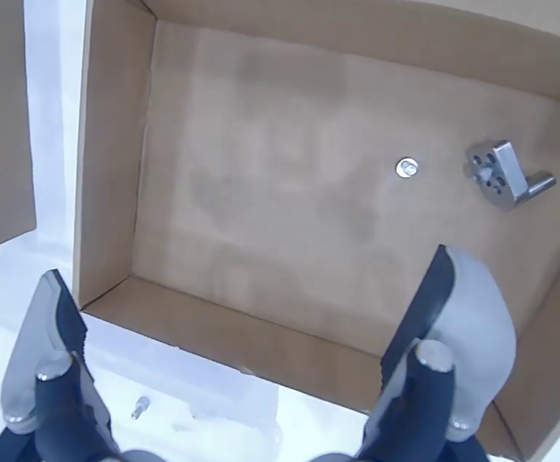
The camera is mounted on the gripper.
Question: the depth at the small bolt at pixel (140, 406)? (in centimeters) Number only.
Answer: 33

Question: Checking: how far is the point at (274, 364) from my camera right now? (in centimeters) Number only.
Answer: 24

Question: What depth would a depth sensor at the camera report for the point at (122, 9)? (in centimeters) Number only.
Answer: 20

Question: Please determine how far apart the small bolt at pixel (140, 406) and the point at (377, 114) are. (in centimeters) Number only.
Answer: 34

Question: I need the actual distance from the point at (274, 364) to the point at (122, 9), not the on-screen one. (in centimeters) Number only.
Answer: 24

